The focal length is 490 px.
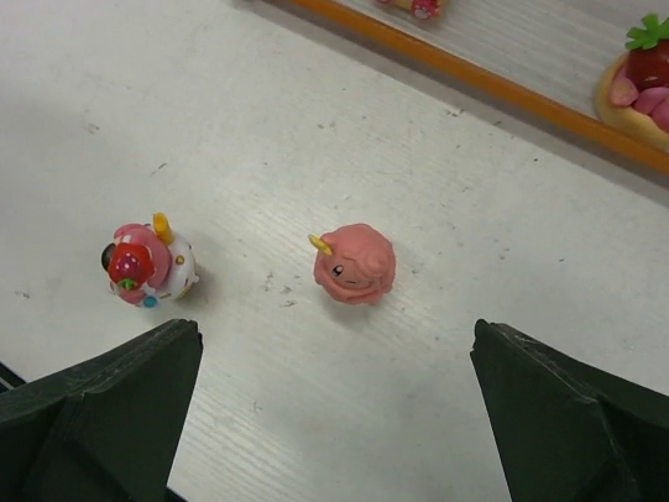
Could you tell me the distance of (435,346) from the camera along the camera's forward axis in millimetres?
263

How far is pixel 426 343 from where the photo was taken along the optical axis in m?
0.263

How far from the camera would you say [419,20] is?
30.8 centimetres

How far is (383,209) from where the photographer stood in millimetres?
281

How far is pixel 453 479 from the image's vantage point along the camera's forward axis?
0.247 meters

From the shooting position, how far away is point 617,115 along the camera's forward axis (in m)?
0.271

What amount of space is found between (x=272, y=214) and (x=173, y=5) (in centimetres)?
16.0

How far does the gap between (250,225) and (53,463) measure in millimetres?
211

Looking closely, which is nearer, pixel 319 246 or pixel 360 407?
pixel 319 246

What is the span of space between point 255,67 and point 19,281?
18.9cm

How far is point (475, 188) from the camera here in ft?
0.926

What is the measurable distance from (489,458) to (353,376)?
81 millimetres

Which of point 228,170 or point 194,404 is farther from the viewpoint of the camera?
point 228,170

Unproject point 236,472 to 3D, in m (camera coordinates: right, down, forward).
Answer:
(-0.051, 0.115, 0.251)

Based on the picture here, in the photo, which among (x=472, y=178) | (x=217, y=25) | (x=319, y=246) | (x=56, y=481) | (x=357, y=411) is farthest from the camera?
(x=217, y=25)

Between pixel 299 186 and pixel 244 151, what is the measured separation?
41 millimetres

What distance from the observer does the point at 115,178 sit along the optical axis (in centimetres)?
29.1

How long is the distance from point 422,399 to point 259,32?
0.244 metres

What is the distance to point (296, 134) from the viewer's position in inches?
11.56

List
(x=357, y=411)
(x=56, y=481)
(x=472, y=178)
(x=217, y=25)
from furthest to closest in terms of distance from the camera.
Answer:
(x=217, y=25), (x=472, y=178), (x=357, y=411), (x=56, y=481)

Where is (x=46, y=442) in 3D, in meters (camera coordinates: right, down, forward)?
(-0.045, 0.030, 0.075)

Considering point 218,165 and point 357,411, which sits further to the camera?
point 218,165

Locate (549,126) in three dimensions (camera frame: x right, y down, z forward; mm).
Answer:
(129, -74, 289)
